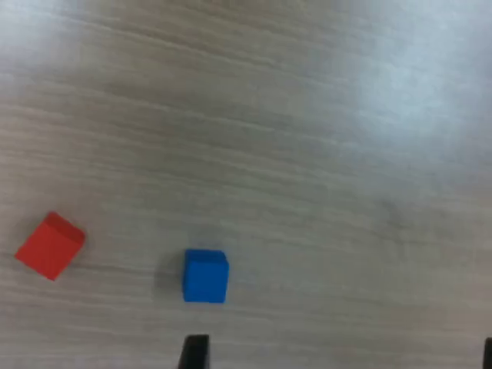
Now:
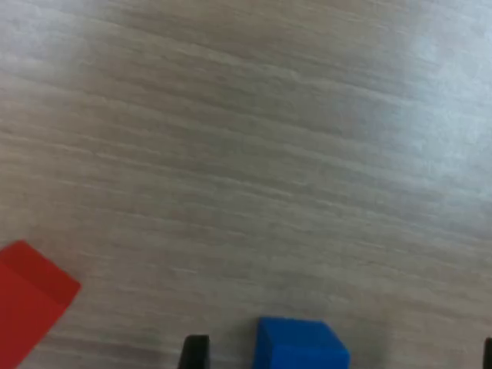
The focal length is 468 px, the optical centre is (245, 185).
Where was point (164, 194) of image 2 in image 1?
[131, 184]
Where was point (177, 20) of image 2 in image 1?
[135, 87]
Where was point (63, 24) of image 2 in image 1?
[70, 92]
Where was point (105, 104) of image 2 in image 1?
[95, 135]
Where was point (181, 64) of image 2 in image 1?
[138, 111]
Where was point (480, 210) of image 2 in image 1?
[311, 188]
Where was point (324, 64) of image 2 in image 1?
[220, 109]
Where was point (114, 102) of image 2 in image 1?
[100, 134]
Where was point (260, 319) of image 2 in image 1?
[186, 250]
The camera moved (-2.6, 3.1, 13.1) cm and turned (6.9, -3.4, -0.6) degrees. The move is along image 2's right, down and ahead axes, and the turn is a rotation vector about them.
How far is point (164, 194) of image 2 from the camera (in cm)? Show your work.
In image 1: (131, 184)
Lens distortion: small
Without the rotation = (131, 184) rotated by (-6.9, 3.4, 0.6) degrees = (159, 239)
Parallax in y = 239 - 194 = 45 px
Pixels from centre = 239 - 185 = 54 px
Depth = (focal length * move down - pixels from centre * move ahead) / parallax = (468 * 3.1 - 54 * 13.1) / 45 = (1450.8 - 707.4) / 45 = 743.4 / 45 = 16.5 cm
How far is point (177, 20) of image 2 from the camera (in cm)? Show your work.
In image 1: (135, 87)
Lens distortion: small
Without the rotation = (135, 87) rotated by (-6.9, 3.4, 0.6) degrees = (166, 145)
Parallax in y = 145 - 20 = 125 px
Pixels from centre = 145 - 185 = -40 px
Depth = (focal length * move down - pixels from centre * move ahead) / parallax = (468 * 3.1 - (-40) * 13.1) / 125 = (1450.8 - (-524)) / 125 = 1974.8 / 125 = 15.8 cm
